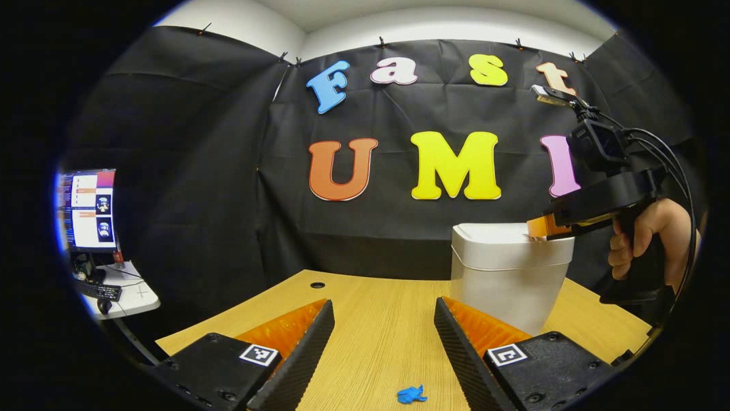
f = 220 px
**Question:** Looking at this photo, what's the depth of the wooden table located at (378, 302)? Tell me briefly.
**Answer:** Close to 52.1cm.

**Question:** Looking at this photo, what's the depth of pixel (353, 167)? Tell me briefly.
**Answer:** Close to 92.9cm.

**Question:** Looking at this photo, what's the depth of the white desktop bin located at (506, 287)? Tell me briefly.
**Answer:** Close to 22.4cm.

